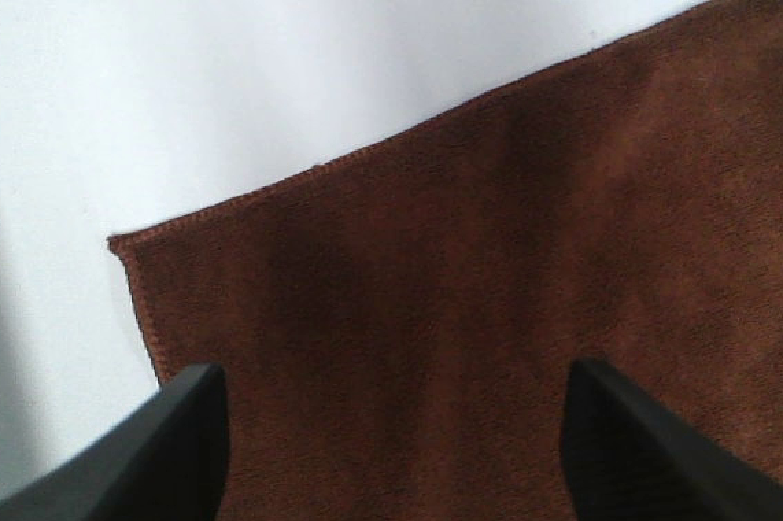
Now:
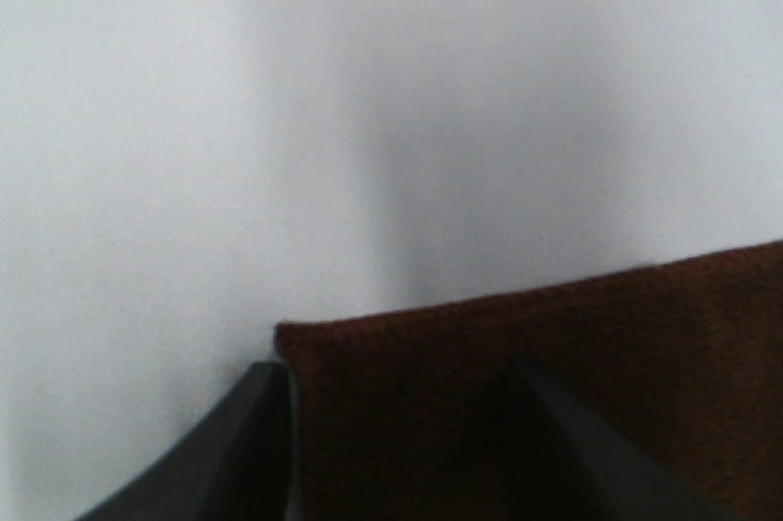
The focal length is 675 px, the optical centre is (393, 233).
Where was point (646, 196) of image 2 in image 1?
[419, 67]
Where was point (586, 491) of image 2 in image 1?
on the gripper
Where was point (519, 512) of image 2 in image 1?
on the gripper
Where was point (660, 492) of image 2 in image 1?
on the gripper
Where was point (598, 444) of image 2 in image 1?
on the gripper
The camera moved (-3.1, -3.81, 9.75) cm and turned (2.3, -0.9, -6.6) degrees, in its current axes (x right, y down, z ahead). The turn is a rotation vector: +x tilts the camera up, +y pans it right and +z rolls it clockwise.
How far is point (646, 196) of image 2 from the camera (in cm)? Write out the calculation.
Same point in image 1: (419, 67)
Lens distortion: small
Corrected for the turn = (419, 67) rotated by (-2.3, 0.9, 6.6) degrees = (447, 100)
Parallax in x = 447 - 646 = -199 px
Pixels from centre = 447 - 393 = 54 px
Depth = (focal length * move right - pixels from centre * move ahead) / parallax = (675 * (-3.1) - 54 * 9.75) / (-199) = (-2092.5 - 526.5) / (-199) = -2619 / (-199) = 13.2 cm
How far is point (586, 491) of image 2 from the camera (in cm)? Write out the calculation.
Same point in image 1: it moves with the camera, so can't triangulate
Depth by eye ≈ 8.3 cm
